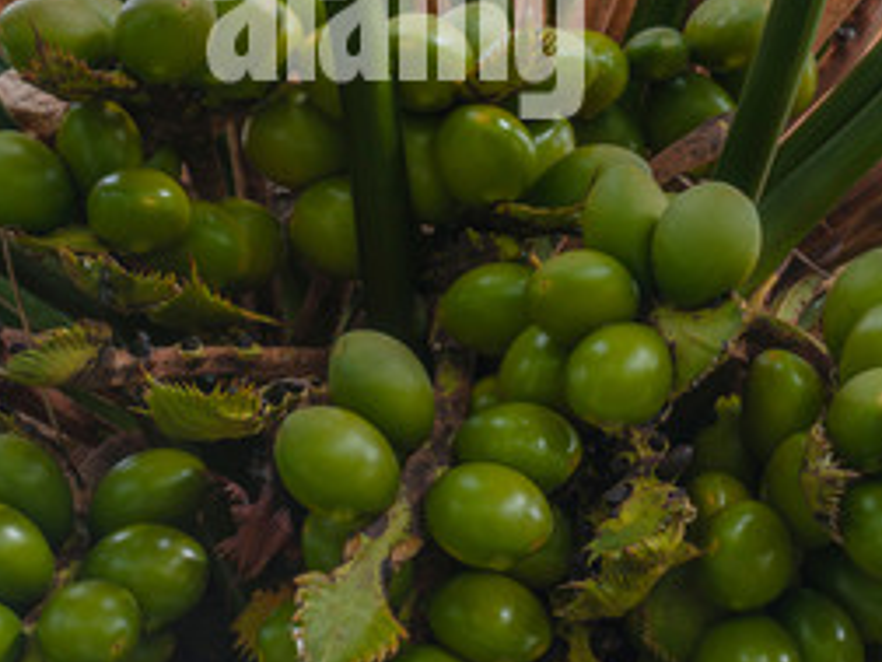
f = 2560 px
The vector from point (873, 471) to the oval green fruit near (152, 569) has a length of 25.3 centimetres.
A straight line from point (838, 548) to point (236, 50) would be 28.0 centimetres long.
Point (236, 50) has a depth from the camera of 93.8 centimetres.
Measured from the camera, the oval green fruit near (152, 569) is 89.6 centimetres away.
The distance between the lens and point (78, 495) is 92.9 centimetres.
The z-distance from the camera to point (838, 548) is 91.2 centimetres.
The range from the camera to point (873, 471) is 88.5 centimetres.
